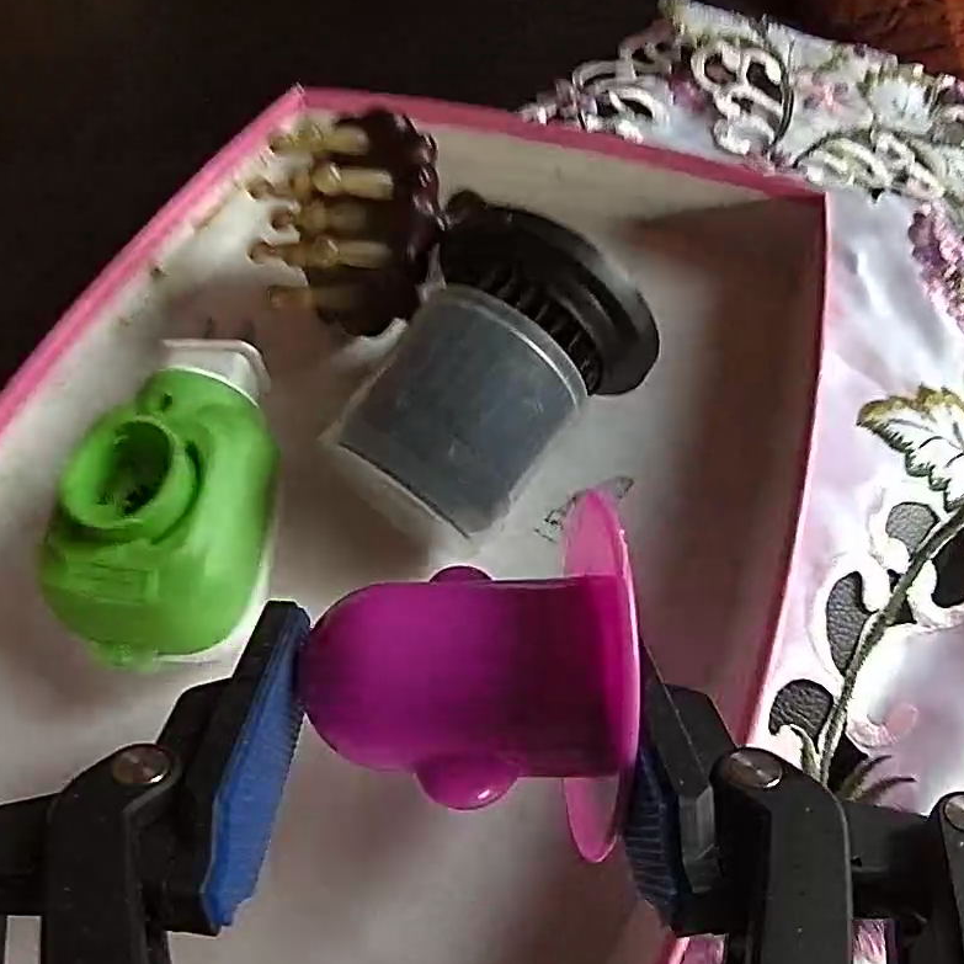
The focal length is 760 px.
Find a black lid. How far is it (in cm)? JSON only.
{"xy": [506, 253], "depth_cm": 16.0}
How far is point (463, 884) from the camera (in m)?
0.132
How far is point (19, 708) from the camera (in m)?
0.157
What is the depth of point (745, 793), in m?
0.071
